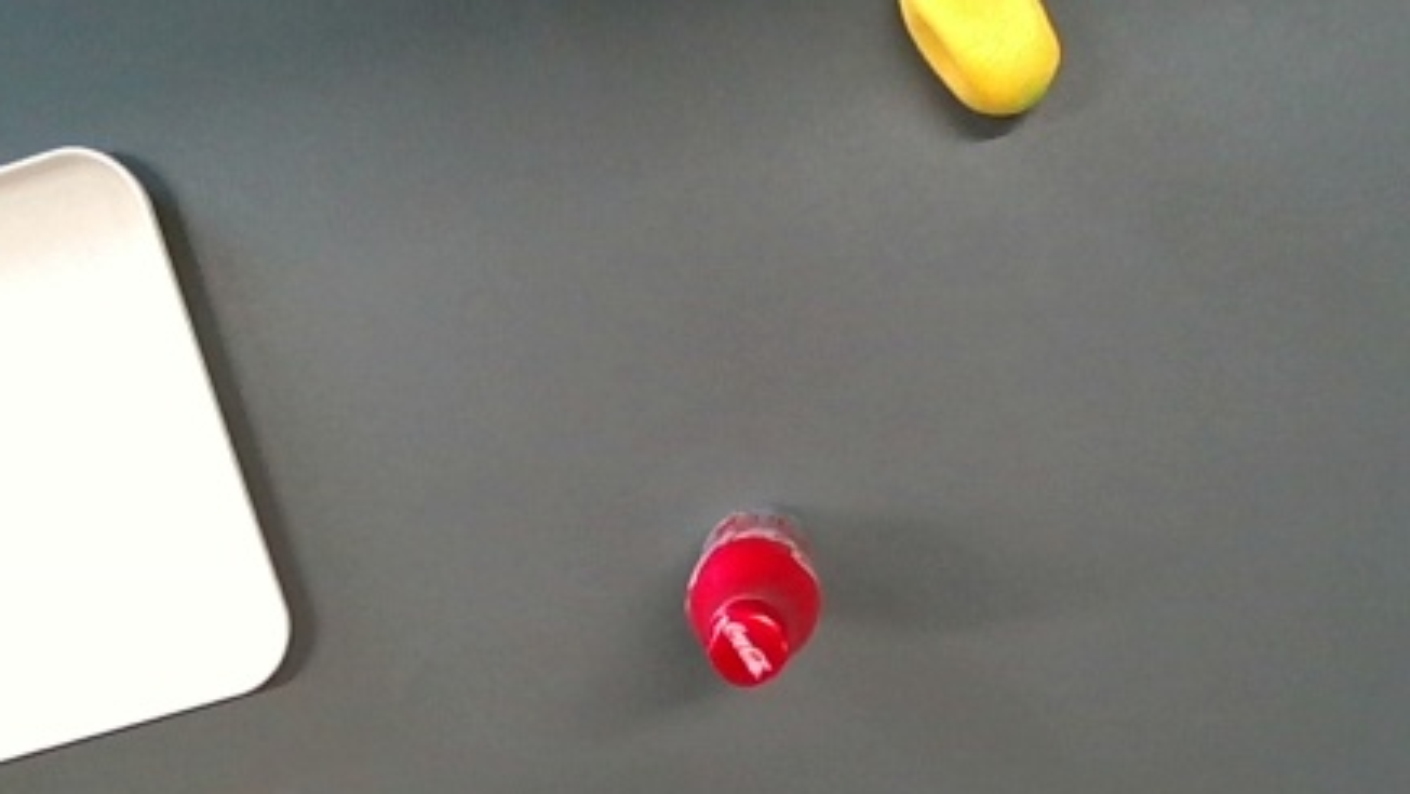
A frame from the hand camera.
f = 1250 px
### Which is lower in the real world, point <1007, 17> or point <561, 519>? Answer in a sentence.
Point <561, 519> is lower.

